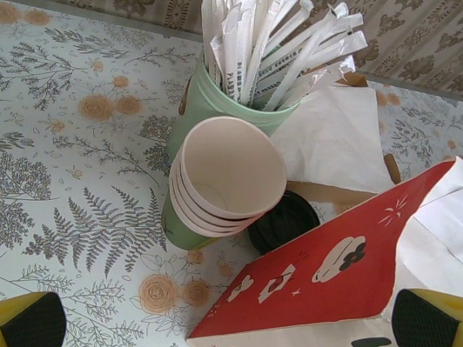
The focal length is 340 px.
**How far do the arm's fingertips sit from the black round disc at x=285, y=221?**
338 mm

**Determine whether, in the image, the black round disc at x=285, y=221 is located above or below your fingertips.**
above

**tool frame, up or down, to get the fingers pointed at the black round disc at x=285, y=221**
down

